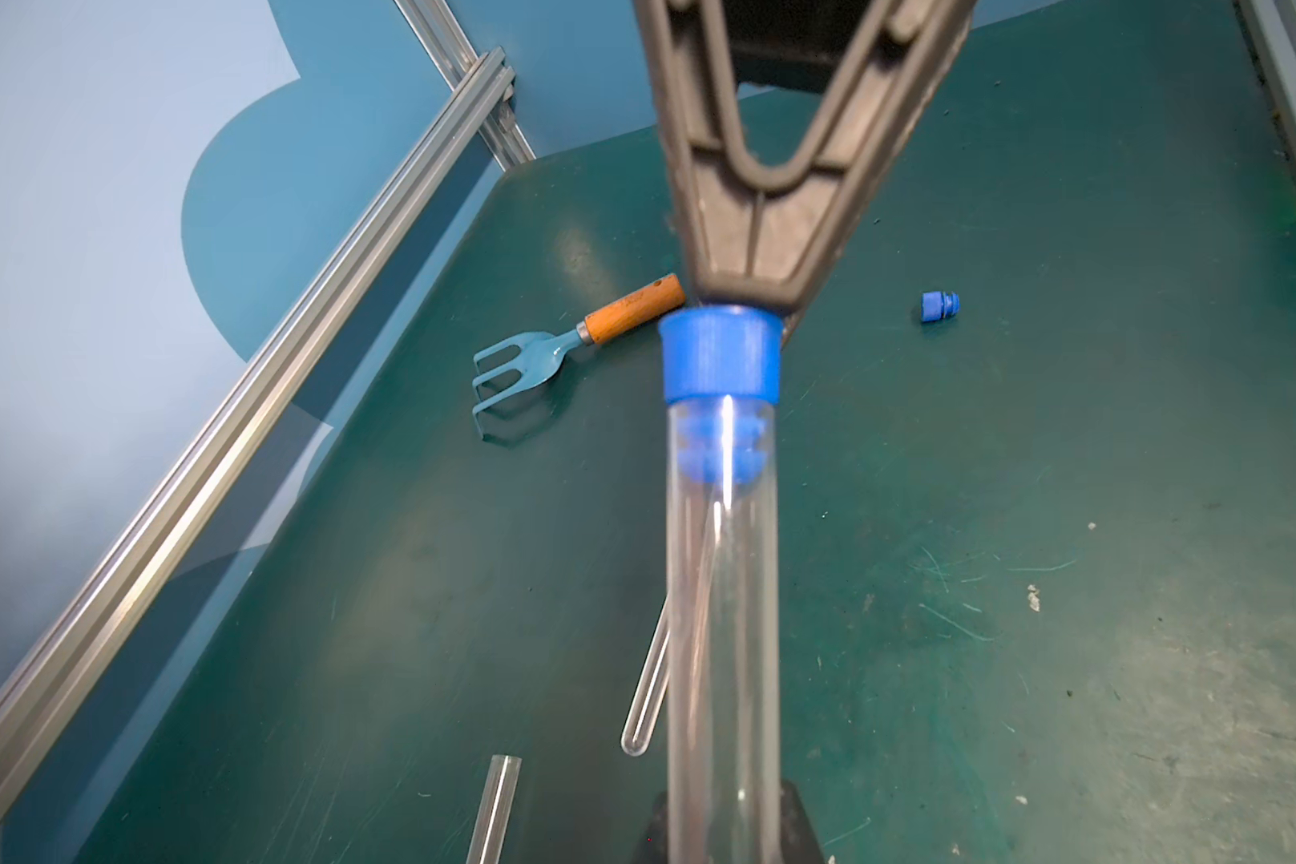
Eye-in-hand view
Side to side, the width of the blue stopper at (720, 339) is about 1.6 cm.
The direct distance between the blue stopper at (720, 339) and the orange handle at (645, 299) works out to 36.1 cm.
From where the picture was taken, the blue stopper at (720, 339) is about 7.1 cm away.
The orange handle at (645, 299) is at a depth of 40.7 cm.
